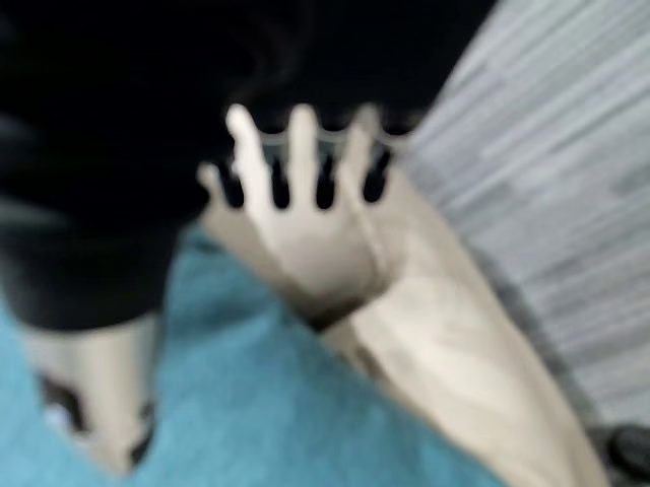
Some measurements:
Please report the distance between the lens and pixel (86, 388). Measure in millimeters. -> 64
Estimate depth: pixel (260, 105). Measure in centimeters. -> 7.1
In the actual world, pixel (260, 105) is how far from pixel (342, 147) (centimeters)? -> 4.9
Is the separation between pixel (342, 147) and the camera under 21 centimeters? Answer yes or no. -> yes
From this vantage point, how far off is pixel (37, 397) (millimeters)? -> 97
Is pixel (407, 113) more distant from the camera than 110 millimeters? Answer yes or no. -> no
